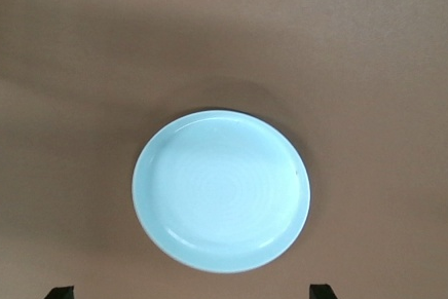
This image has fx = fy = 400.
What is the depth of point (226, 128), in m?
0.40
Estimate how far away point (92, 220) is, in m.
0.46
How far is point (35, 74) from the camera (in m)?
0.41
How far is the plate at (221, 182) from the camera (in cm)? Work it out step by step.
Real size ≈ 18.6 cm
Opposite edges: (133, 191), (309, 191)
Size in the image = 309 − 133 = 176 px
Depth = focal length × real size ÷ size in the image = 400 × 18.6 ÷ 176 = 42.3 cm
